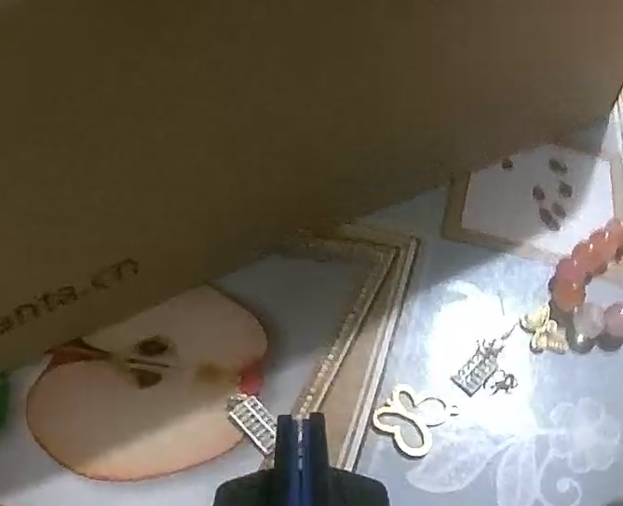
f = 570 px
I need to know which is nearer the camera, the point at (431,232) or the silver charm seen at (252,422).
the silver charm seen at (252,422)

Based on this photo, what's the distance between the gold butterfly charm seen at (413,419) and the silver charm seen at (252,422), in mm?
41 millimeters

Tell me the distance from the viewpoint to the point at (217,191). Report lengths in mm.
137 millimeters

